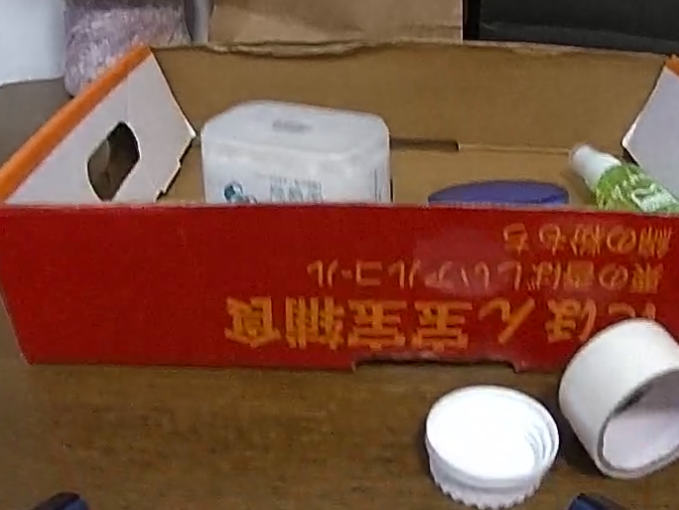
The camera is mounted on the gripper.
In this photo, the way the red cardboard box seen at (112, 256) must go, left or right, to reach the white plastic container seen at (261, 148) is right.
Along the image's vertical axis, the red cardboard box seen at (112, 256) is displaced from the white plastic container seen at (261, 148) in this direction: down.
